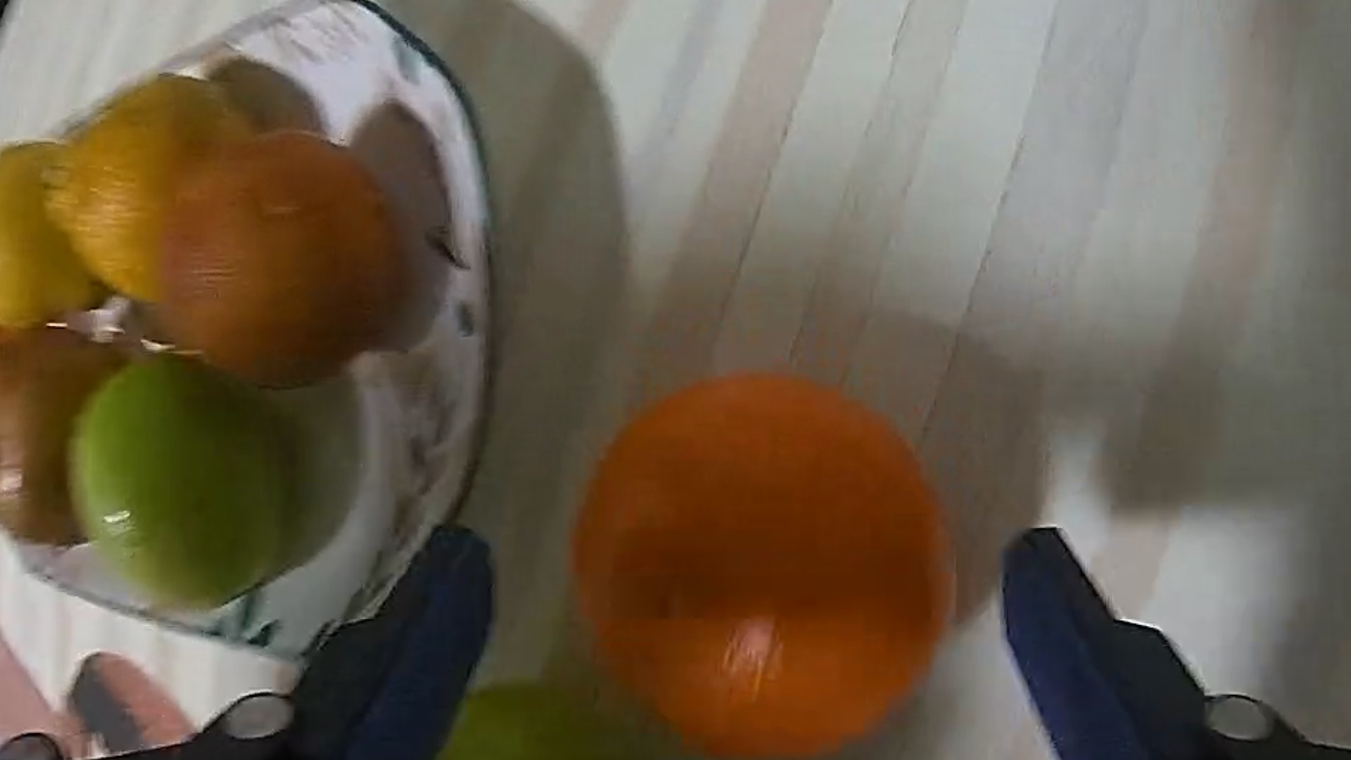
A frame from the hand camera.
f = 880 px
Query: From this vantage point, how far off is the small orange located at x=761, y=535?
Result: ~4.6 inches
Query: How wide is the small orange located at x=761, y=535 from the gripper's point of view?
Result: ~2.3 inches
